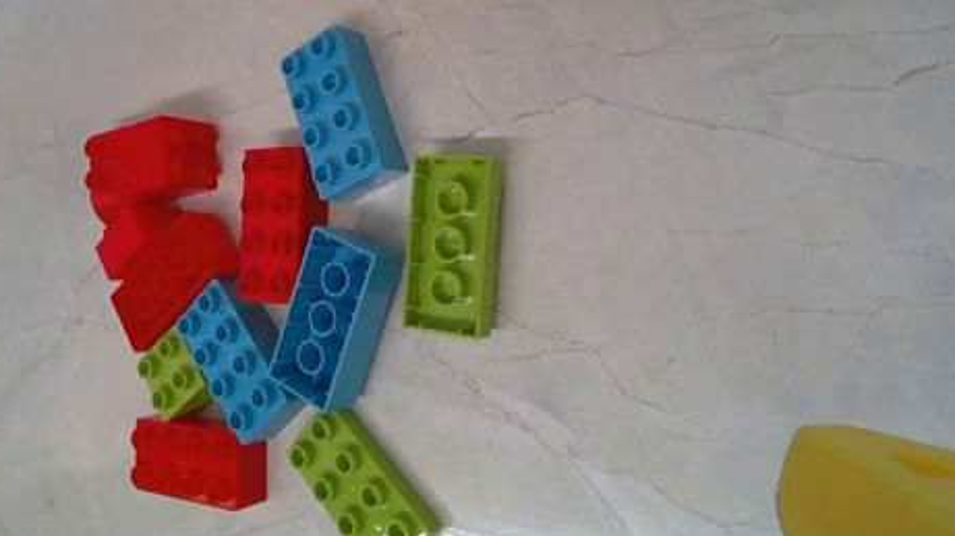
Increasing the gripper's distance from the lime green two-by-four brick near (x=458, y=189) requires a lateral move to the left.
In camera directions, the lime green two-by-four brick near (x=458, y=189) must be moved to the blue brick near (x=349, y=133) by 1.6 inches left, 0.8 inches up and 0.9 inches forward.
